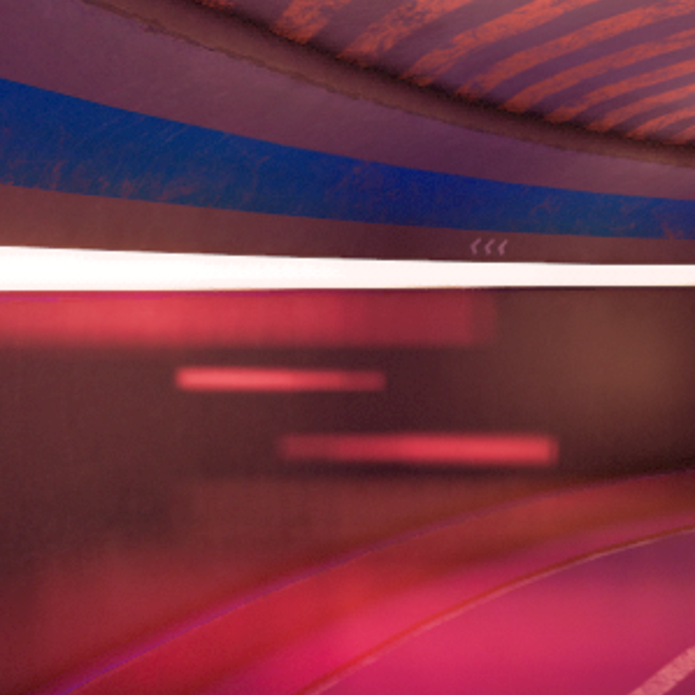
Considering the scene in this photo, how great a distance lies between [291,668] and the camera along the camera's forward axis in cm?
1478

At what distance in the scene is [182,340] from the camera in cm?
1421

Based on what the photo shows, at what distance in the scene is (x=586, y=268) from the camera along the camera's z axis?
950 inches

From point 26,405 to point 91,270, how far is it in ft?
8.75

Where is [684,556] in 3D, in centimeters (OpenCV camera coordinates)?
(987, 621, 2143)

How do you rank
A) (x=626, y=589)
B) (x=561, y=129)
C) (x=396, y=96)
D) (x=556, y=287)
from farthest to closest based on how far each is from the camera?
(x=556, y=287) → (x=626, y=589) → (x=561, y=129) → (x=396, y=96)

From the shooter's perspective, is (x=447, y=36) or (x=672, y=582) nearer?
(x=447, y=36)

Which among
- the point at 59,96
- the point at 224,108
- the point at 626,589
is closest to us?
the point at 59,96

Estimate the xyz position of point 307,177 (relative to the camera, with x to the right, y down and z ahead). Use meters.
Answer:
(-0.79, -3.28, 15.09)

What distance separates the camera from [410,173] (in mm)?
16782

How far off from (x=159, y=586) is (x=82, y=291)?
572 centimetres

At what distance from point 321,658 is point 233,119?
1068cm

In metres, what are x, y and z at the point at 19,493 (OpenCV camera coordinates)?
(-5.14, 2.34, 11.45)

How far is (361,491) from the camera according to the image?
1855 cm

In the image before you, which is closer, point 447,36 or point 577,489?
point 447,36

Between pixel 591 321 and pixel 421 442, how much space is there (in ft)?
25.7

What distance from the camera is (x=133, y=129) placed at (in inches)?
449

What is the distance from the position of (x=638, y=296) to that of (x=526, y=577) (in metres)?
10.6

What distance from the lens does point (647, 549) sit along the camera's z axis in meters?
22.0

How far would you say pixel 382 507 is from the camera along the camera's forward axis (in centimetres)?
1912

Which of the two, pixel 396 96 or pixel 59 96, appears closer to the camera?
pixel 59 96

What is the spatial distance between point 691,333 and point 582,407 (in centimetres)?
551

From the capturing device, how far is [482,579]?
19.4 m
